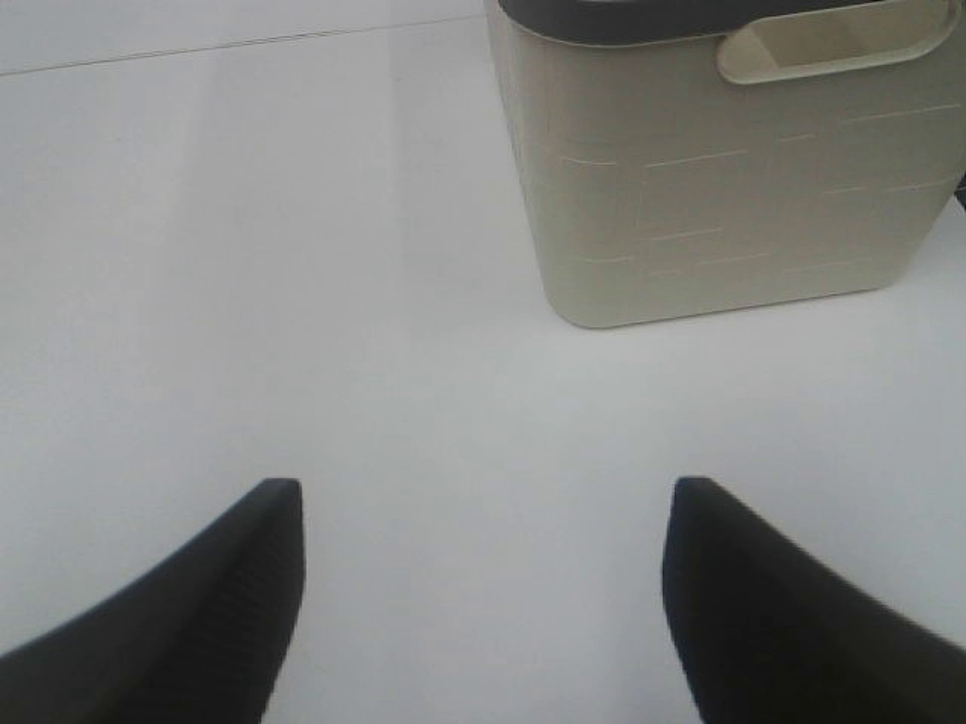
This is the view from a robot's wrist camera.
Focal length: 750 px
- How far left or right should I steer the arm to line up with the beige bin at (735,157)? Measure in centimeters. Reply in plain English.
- In the left-right direction, the beige bin at (735,157) is displaced from the claw by 11.6 cm right.
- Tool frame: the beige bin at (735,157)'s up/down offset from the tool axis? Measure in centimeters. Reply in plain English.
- Measured in the wrist cam image, the beige bin at (735,157)'s vertical distance from the end effector's aim line is 2.6 cm up.
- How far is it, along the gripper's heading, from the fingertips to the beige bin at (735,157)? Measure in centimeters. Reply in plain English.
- Along where the gripper points, the separation between its tips and the beige bin at (735,157) is 23.8 cm.
